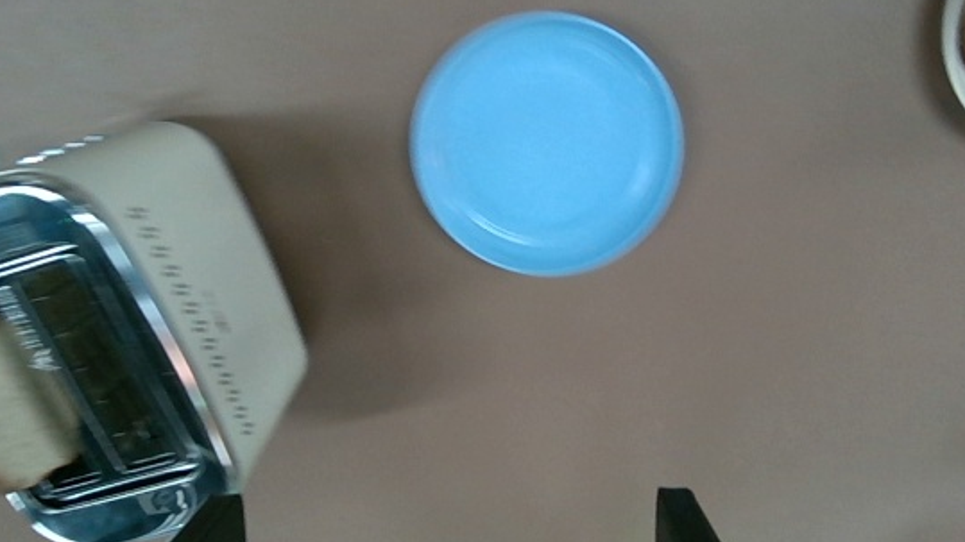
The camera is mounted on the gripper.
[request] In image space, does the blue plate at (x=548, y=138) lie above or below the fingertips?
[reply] above
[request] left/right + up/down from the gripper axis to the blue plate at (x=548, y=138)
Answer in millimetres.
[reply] right: 47 mm, then up: 110 mm
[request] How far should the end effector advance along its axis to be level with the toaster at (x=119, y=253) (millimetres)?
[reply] 227 mm
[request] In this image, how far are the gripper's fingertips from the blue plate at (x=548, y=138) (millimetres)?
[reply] 398 mm
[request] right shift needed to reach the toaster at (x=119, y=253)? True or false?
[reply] false
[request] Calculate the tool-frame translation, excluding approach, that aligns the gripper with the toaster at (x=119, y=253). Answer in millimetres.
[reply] left: 204 mm, then up: 37 mm
